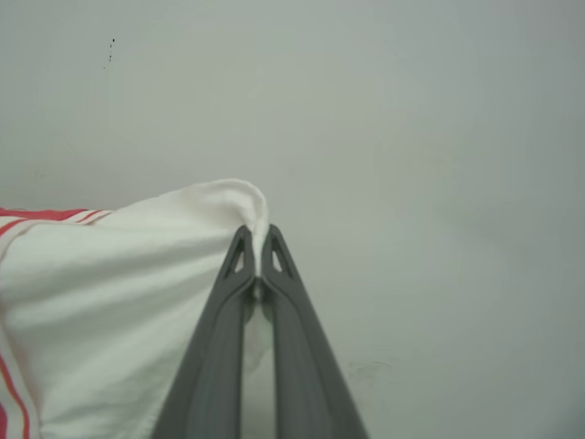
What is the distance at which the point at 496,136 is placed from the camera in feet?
1.49

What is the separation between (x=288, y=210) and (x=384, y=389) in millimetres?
461

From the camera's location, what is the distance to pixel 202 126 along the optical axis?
459 mm

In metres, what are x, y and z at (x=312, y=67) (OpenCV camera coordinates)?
(0.027, -0.217, 0.425)

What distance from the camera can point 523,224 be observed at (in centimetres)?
51.4

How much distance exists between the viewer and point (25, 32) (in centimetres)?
39.4

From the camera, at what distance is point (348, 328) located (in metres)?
0.60

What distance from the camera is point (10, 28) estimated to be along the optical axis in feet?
1.28

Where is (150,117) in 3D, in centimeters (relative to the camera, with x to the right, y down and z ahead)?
(-22.9, -16.4, 45.0)

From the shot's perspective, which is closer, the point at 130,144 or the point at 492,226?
the point at 130,144

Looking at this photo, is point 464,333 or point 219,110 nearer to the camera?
point 219,110

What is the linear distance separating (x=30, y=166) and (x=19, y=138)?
0.05 m

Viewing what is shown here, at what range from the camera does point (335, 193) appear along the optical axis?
509mm

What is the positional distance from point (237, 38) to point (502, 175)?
43.9 centimetres

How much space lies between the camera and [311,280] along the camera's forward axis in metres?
0.56

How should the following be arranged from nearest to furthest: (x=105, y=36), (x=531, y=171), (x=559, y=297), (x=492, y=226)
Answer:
1. (x=105, y=36)
2. (x=531, y=171)
3. (x=492, y=226)
4. (x=559, y=297)

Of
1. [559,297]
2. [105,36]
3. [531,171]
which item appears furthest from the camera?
[559,297]

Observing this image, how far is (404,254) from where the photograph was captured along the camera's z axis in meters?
0.56

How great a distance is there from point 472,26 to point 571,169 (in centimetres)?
25.2

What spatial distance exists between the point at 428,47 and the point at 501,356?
0.61 m

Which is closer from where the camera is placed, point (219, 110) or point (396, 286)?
point (219, 110)

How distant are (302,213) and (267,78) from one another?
0.727 ft

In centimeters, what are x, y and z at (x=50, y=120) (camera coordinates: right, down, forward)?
(-40.2, -16.6, 44.0)
